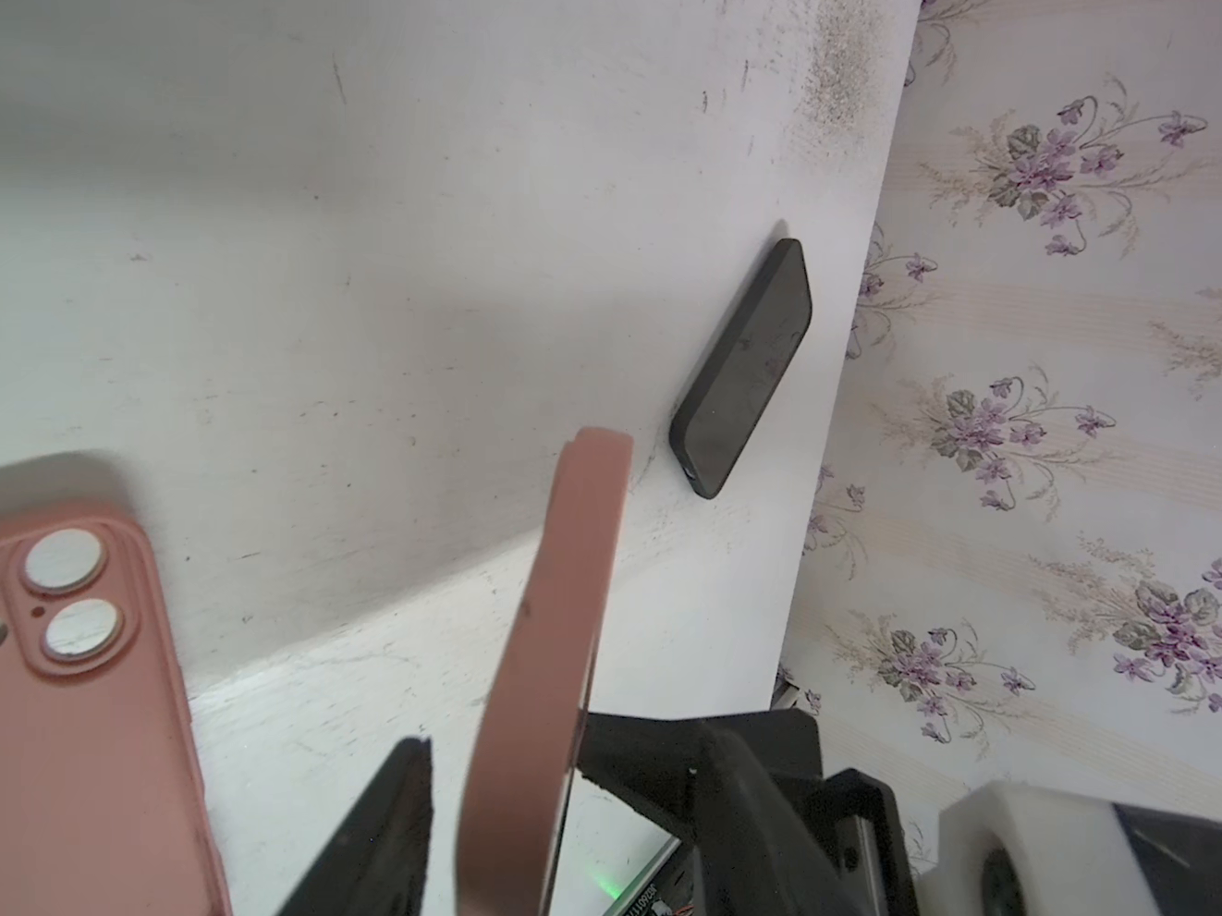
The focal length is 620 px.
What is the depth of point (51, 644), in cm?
14.5
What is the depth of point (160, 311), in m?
0.147
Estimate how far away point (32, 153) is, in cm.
12.4
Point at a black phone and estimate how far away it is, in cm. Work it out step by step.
Position in the image: (759, 344)
Edges: (685, 475), (804, 258)
Size in the image = √((804 - 685)² + (475 - 258)²) = 247 px
Actual size ≈ 15.5 cm
Distance from the camera = focal length × actual size / size in the image = 620 × 15.5 / 247 = 38.9 cm
